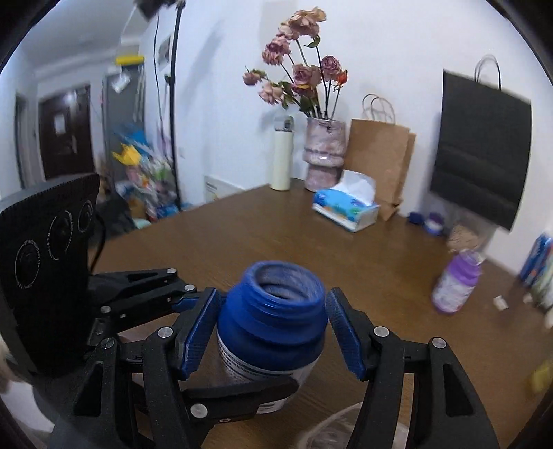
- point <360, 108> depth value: 0.527 m
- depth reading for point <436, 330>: 0.218 m
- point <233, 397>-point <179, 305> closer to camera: Point <233, 397>
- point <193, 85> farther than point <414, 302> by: 0.797 m
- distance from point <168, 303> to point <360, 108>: 0.681 m
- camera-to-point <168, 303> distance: 0.123 m
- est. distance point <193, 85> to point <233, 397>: 1.532 m
